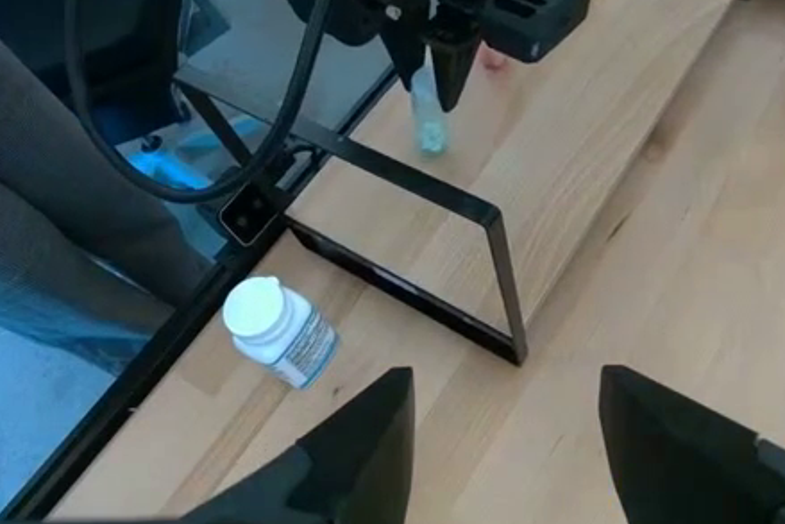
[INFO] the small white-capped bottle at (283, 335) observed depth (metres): 0.355
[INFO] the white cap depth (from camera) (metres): 0.349
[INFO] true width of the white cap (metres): 0.037
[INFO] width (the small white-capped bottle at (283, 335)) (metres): 0.049
